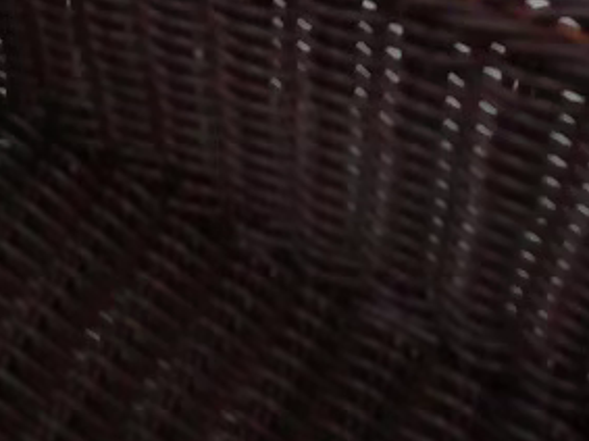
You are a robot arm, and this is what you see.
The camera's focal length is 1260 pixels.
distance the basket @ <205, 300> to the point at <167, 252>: 1.8 centimetres.
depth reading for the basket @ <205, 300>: 32.9 centimetres.
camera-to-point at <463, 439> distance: 30.5 centimetres.
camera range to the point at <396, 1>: 25.1 centimetres.
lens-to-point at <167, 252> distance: 33.7 centimetres.
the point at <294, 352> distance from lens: 32.0 centimetres.
